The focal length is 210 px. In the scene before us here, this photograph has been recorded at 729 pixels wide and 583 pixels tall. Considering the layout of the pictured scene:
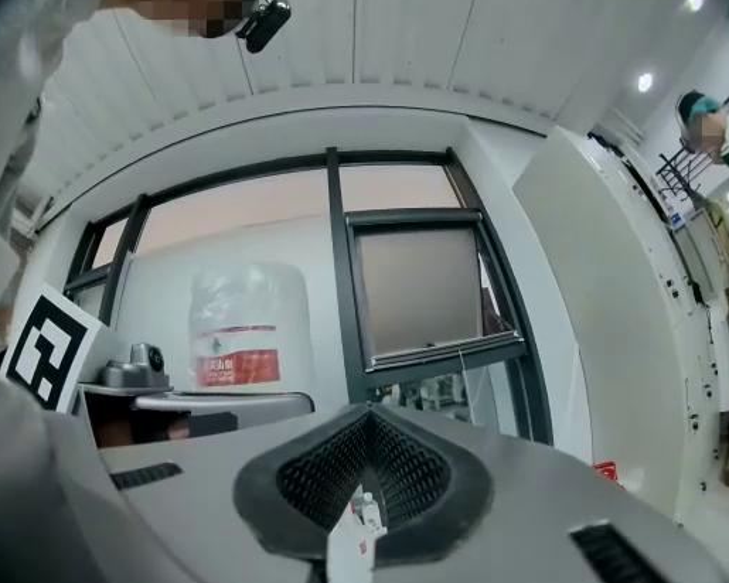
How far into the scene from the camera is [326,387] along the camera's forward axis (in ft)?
3.02

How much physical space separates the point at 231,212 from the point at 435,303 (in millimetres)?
1423

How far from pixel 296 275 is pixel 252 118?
143.2 centimetres

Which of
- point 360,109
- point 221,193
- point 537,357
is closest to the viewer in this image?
point 537,357

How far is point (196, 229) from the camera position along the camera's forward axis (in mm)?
1240

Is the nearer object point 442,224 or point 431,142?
point 442,224

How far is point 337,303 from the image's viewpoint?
1.06 m

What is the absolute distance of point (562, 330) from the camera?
0.73 meters

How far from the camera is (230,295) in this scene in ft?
1.24

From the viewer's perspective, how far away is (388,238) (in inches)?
48.22

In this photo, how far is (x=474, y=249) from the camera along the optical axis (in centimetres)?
123.2

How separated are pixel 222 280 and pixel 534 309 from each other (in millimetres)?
1266

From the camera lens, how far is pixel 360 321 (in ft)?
3.22

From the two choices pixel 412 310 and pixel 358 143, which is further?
pixel 358 143

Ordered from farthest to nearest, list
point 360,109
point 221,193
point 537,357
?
point 221,193 → point 360,109 → point 537,357

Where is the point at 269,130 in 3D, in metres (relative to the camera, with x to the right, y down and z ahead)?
(-0.648, -1.082, 1.199)

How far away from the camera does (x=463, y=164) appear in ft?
4.48

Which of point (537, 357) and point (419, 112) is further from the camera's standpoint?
point (419, 112)

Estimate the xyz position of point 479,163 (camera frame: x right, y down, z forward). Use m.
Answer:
(0.742, -0.854, 1.185)

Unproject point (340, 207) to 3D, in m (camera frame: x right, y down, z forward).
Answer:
(-0.142, -0.488, 1.199)

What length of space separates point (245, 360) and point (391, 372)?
0.70 metres

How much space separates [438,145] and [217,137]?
5.292ft

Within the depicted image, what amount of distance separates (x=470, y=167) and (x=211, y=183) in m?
1.92
